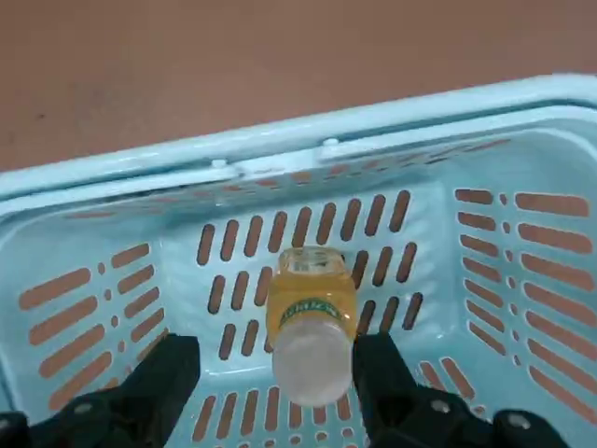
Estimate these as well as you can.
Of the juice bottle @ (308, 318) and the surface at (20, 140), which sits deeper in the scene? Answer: surface at (20, 140)
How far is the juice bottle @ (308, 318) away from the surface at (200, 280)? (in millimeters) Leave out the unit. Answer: 169
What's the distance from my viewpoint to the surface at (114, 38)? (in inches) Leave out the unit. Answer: 11.8
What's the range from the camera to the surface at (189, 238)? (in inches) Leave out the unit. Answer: 12.7
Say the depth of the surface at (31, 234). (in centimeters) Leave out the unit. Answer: 16.8
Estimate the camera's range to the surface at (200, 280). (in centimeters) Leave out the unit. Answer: 32.8
